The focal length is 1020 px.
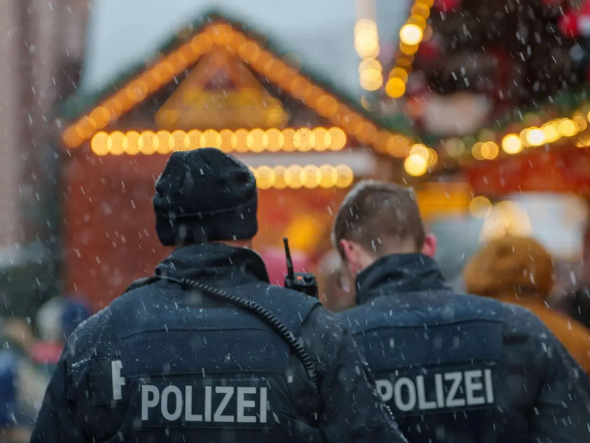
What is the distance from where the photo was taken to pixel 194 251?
8.44 feet

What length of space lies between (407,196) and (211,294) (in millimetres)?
1004

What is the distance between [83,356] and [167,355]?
0.21m

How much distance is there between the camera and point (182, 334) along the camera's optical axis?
8.28 feet

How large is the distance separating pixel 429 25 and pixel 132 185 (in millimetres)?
4154

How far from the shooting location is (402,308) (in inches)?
127

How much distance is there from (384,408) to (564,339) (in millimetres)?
1535

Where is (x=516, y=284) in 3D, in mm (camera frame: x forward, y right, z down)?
(3844, 836, 239)

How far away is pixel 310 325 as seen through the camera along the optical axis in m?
2.49

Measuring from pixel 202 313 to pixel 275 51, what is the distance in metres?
10.1

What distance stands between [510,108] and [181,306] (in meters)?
10.7

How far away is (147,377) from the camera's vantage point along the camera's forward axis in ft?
8.20

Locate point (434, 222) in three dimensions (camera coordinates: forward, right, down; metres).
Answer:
(19.34, 2.66, 0.02)

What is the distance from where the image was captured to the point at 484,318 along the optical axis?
10.4 ft

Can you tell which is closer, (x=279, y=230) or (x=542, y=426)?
(x=542, y=426)

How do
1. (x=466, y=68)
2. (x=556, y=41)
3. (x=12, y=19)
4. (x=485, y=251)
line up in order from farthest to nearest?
(x=12, y=19) → (x=466, y=68) → (x=556, y=41) → (x=485, y=251)

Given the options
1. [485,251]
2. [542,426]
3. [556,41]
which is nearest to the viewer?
[542,426]

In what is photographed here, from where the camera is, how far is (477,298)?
323cm

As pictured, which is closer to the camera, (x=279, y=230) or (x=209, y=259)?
(x=209, y=259)

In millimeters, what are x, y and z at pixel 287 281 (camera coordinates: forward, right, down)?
(2763, -19, 163)

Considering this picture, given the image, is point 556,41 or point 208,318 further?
point 556,41

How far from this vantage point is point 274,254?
7.02 metres

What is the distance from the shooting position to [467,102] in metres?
17.5
